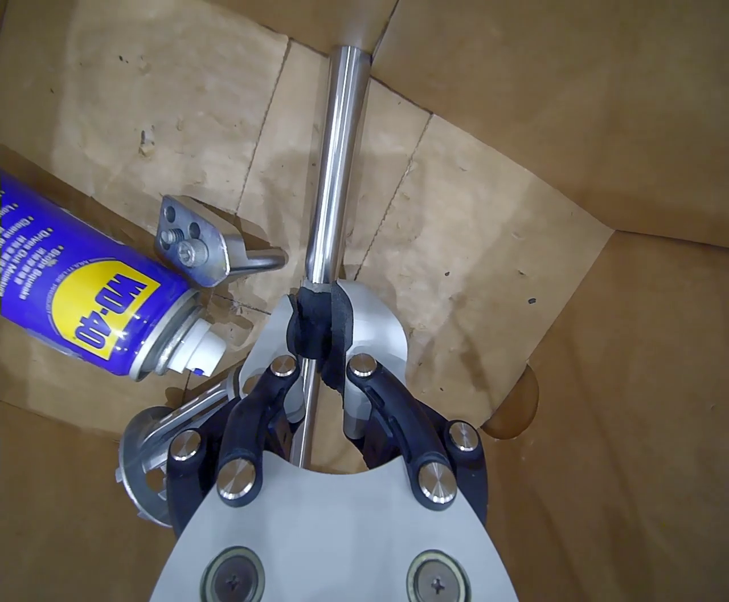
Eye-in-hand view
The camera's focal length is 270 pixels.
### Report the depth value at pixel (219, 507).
6.9 cm.

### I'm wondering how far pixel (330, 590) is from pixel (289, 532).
1.6 cm.

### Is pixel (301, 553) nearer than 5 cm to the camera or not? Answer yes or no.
No.

